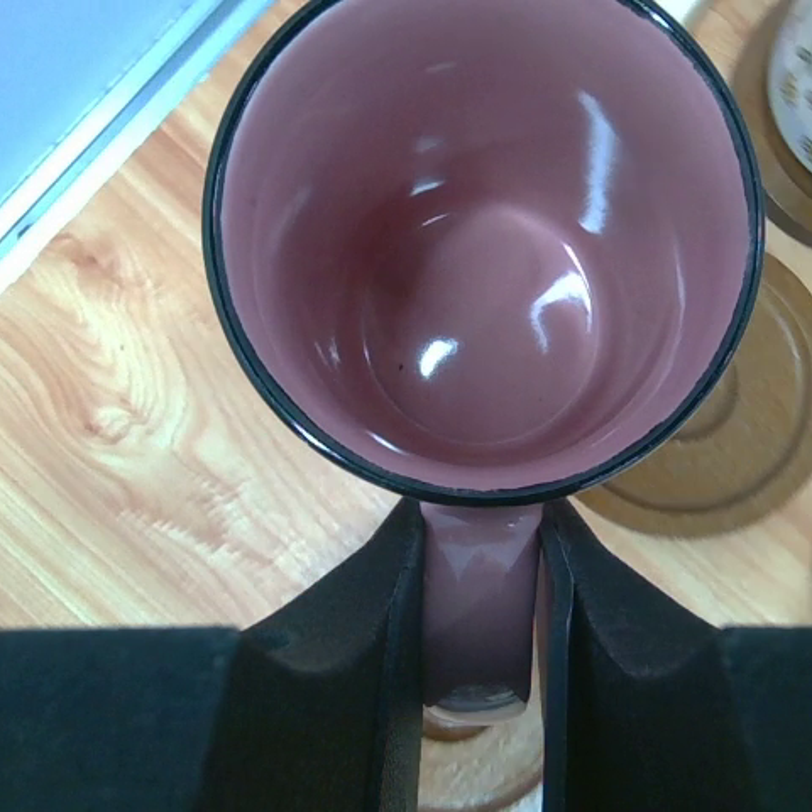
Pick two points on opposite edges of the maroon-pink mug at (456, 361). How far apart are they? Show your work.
Real size ≈ 7.4 cm
Opposite edges: (239, 361), (728, 361)
Size in pixels = 728 − 239 = 489 px
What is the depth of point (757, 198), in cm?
10.9
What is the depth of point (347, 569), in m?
0.10
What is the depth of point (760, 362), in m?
0.26
